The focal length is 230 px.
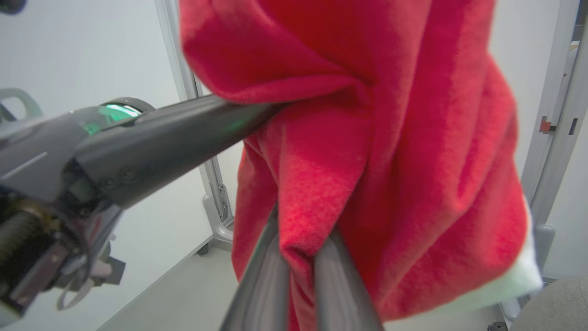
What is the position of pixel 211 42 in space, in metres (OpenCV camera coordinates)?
(-0.023, -0.034, 0.061)

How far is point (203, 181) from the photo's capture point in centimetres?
81.7

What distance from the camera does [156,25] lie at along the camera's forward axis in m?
0.621

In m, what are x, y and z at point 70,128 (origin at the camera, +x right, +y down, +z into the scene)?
(-0.089, -0.015, 0.086)

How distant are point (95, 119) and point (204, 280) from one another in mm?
814

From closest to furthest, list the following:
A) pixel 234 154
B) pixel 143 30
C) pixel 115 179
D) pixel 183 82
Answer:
pixel 115 179 < pixel 143 30 < pixel 183 82 < pixel 234 154

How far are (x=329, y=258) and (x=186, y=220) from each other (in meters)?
0.814

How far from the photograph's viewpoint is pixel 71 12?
453 millimetres

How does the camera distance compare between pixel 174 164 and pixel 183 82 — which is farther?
pixel 183 82

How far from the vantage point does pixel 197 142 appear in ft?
0.256

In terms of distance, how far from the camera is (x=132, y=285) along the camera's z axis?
618 millimetres

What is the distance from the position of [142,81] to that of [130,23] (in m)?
0.146

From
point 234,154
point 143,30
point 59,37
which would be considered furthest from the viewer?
point 234,154

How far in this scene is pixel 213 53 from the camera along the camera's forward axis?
62mm

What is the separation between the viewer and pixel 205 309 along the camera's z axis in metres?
0.664

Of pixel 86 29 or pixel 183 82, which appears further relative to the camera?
pixel 183 82

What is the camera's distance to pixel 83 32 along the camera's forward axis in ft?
1.571

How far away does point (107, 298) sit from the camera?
56.3cm

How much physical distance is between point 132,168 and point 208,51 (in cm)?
4.4

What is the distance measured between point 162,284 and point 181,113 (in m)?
0.910

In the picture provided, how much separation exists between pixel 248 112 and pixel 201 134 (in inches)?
0.71

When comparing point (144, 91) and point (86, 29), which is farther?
point (144, 91)

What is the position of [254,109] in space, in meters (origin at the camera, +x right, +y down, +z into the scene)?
(-0.014, -0.020, 0.081)
